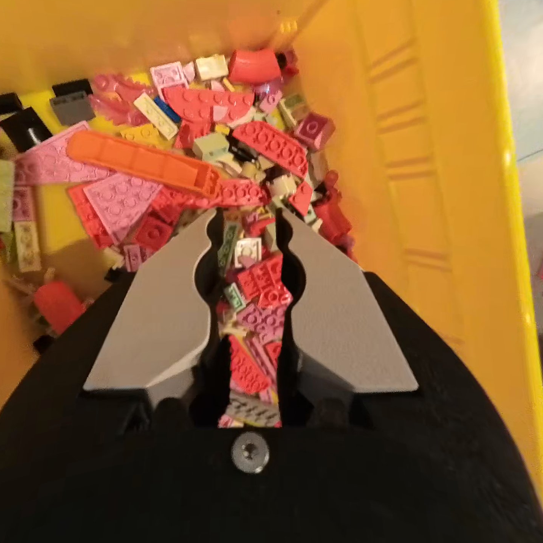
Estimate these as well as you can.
- Point (134, 146) is how far from the camera?
- 13.9 centimeters
- How far does point (351, 327) sit from point (365, 242)?
- 12.0 centimeters
- Now find how far point (351, 338) is from point (343, 110).
- 13.3 centimeters
- Work out how far point (460, 37) is from point (134, 146).
- 14.0 centimeters
- Estimate depth: point (460, 37).
- 10.4 centimeters
- At what distance from the camera does point (343, 110) appear?
- 15.9 centimeters
